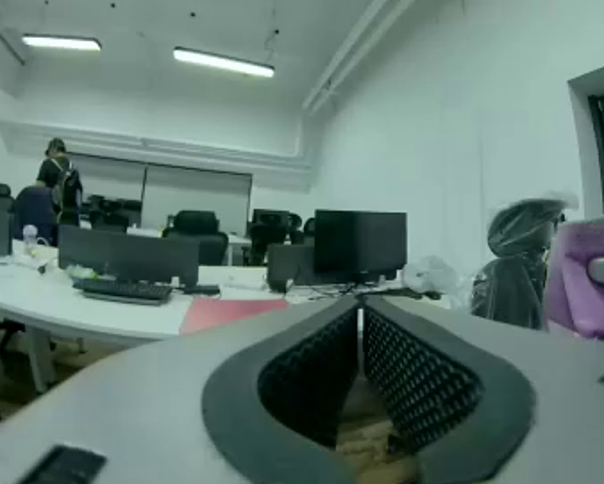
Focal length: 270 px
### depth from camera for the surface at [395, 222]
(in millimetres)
1629

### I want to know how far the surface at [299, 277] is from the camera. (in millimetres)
1620

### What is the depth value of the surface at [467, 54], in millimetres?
1209

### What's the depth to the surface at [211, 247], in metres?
2.184

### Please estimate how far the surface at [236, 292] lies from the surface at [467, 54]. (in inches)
79.1

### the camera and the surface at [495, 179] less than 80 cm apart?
Nope.

